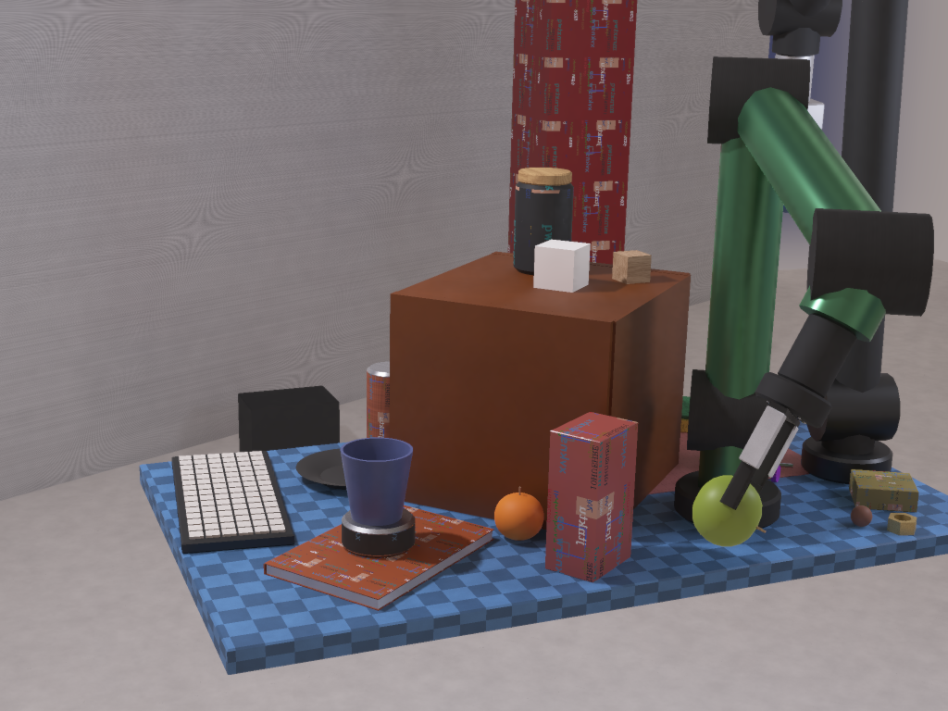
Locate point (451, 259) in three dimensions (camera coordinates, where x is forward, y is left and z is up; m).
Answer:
(5.195, 0.087, 0.369)

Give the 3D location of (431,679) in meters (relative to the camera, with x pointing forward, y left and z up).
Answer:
(2.987, 0.093, -0.718)

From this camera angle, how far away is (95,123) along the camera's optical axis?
3.93m

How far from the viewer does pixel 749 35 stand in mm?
6464

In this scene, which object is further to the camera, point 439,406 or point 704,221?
point 704,221

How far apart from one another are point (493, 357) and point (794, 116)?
1.464ft

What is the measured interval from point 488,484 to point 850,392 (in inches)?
20.48

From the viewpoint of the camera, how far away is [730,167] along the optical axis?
5.168 feet

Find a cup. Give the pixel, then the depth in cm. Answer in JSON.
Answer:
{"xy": [376, 479], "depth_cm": 150.5}

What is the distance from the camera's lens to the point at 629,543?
1.57m

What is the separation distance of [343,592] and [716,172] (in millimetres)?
5313

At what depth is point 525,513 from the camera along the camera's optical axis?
1.59m

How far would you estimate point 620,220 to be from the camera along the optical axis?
3.82m

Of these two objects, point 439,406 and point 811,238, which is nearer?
point 811,238

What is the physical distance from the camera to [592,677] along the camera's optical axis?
3.02 m

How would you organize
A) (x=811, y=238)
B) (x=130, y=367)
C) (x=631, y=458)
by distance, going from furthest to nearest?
(x=130, y=367) > (x=631, y=458) > (x=811, y=238)

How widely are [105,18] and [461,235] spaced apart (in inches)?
68.58

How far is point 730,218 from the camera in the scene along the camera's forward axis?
1.59m

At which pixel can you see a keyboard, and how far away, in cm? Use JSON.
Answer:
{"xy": [229, 503], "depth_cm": 167.1}
